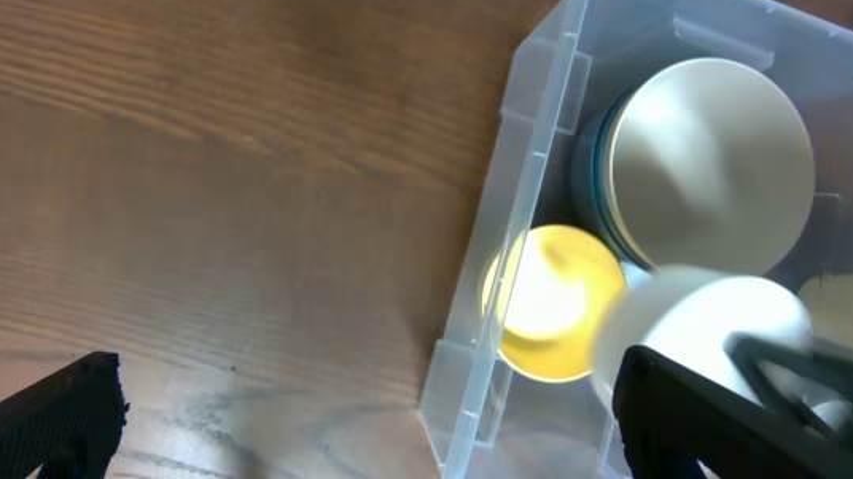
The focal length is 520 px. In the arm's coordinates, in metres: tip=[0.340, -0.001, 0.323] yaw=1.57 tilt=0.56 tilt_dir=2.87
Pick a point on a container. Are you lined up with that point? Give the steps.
Container: at (646, 15)
Spot straight below the gripper: (287, 266)
Gap right in the image ≈ 0.260 m
Gap up in the image ≈ 0.194 m
Image right, in the arm's axes = (cos(yaw), sin(yaw)) = (cos(1.57), sin(1.57)) = (0.001, 1.000)
Image up, in the arm's axes = (-sin(yaw), cos(yaw)) = (-1.000, 0.001)
Move = gap right × image right + gap up × image up = 0.260 × (0.001, 1.000) + 0.194 × (-1.000, 0.001) = (-0.194, 0.260) m
Goal = tip + move = (0.340, -0.001) + (-0.194, 0.260) = (0.146, 0.259) m
Distance to move = √((-0.194)² + 0.260²) = 0.324 m
Lined up (within 0.02 m)? 0.324 ≥ 0.02, so no
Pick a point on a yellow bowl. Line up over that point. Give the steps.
Yellow bowl: at (562, 269)
Spot straight below the gripper: (287, 266)
Gap right in the image ≈ 0.221 m
Gap up in the image ≈ 0.000 m
Image right, in the arm's axes = (cos(yaw), sin(yaw)) = (cos(1.57), sin(1.57)) = (0.001, 1.000)
Image up, in the arm's axes = (-sin(yaw), cos(yaw)) = (-1.000, 0.001)
Move = gap right × image right + gap up × image up = 0.221 × (0.001, 1.000) + 0.000 × (-1.000, 0.001) = (0.000, 0.221) m
Goal = tip + move = (0.340, -0.001) + (0.000, 0.221) = (0.340, 0.220) m
Distance to move = √(0.000² + 0.221²) = 0.221 m
Lined up to begin with (within 0.02 m)? 0.221 ≥ 0.02, so no
